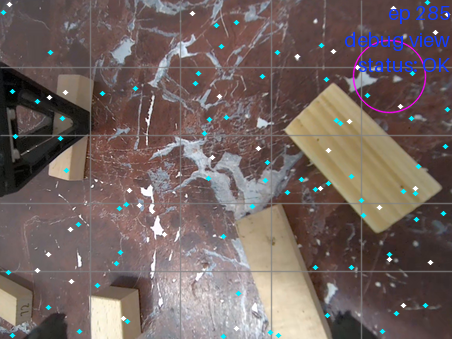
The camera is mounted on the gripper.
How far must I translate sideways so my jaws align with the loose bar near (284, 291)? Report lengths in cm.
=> Right by 4.5 centimeters
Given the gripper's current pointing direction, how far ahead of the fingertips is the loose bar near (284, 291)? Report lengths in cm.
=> 3.3 centimeters
